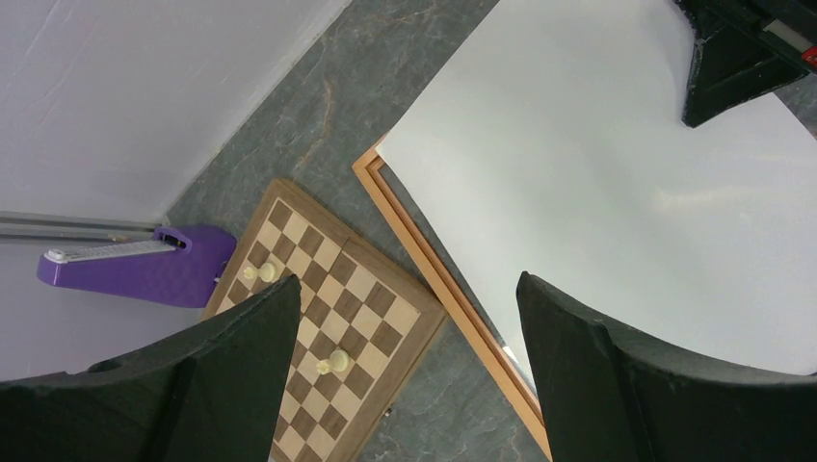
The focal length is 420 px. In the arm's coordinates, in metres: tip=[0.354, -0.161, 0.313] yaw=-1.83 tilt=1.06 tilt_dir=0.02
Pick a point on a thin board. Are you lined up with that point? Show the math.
Thin board: pixel (373, 315)
Spot straight below the gripper: (542, 281)
Gap right in the picture ≈ -0.179 m
Gap up in the picture ≈ -0.037 m
Picture right, in the arm's axes = (cos(yaw), sin(yaw)) = (cos(-1.83), sin(-1.83)) = (-0.256, -0.967)
Picture up, in the arm's axes = (-sin(yaw), cos(yaw)) = (0.967, -0.256)
Move = gap right × picture right + gap up × picture up = -0.179 × (-0.256, -0.967) + (-0.037) × (0.967, -0.256) = (0.010, 0.183) m
Goal = tip + move = (0.354, -0.161) + (0.010, 0.183) = (0.364, 0.022) m
Length of the move = √(0.010² + 0.183²) = 0.183 m
Lined up (within 0.02 m)? 0.183 ≥ 0.02, so no
